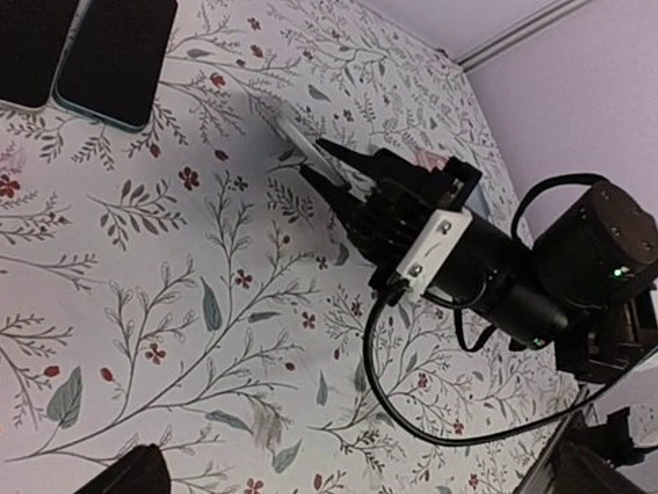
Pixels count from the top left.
<question>Distance of point 228,392 from the lens?
A) 27 cm
B) 14 cm
C) 55 cm
D) 7 cm</question>
<answer>A</answer>
<question>the depth at point 440,166?
A) 32 cm
B) 61 cm</question>
<answer>B</answer>
<question>How much is the distance from point 228,392 to point 270,475?
A) 22 cm
B) 12 cm
C) 6 cm
D) 3 cm</question>
<answer>C</answer>
<question>Looking at this photo, what's the depth of point 194,430?
A) 25 cm
B) 10 cm
C) 6 cm
D) 16 cm</question>
<answer>A</answer>
<question>Given 20 cm, is point 339,166 nearer the camera than that?
A) No
B) Yes</question>
<answer>A</answer>
